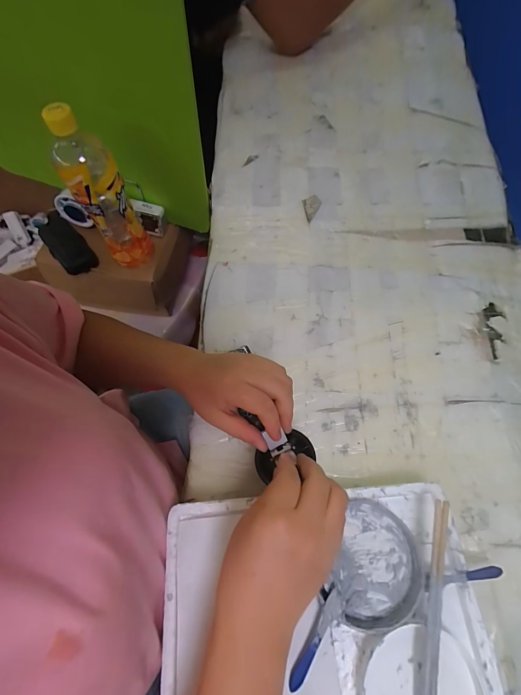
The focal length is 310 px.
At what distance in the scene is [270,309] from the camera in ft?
1.359

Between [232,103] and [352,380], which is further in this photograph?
[232,103]

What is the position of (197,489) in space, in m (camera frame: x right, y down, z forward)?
(-0.070, 0.158, 0.349)

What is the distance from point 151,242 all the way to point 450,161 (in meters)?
0.497

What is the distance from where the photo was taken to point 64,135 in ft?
1.043

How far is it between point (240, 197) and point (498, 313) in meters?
0.395

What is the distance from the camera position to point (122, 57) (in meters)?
0.232

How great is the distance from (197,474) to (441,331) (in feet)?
1.155

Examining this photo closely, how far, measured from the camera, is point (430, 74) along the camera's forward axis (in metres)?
0.563

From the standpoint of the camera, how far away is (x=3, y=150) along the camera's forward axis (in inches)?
18.48

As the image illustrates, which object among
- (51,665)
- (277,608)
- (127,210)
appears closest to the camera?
(51,665)

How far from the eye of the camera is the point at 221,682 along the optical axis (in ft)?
0.635

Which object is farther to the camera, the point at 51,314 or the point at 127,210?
the point at 127,210

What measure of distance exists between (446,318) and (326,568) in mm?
337

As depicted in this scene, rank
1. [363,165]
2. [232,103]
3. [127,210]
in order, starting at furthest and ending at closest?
[232,103] → [363,165] → [127,210]

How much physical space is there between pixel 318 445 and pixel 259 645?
0.196 m

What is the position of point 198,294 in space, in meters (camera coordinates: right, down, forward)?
(-0.133, -0.114, 0.676)

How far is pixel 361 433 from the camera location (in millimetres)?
366

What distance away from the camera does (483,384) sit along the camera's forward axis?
1.265 feet

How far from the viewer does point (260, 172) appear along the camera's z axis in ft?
1.630

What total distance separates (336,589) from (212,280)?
1.208 ft

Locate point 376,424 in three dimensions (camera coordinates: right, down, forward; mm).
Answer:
(137, 91, 369)
